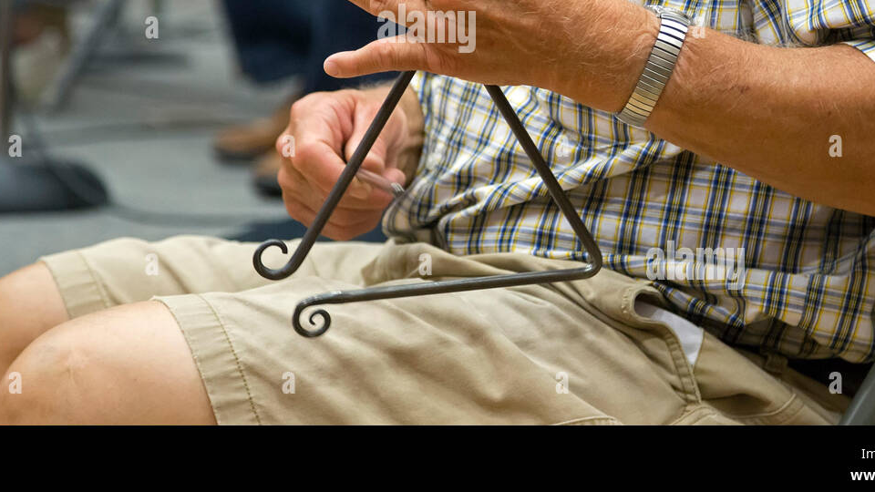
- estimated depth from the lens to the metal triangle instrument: 105 cm
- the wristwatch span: 7 cm
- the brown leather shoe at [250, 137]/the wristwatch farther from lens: the brown leather shoe
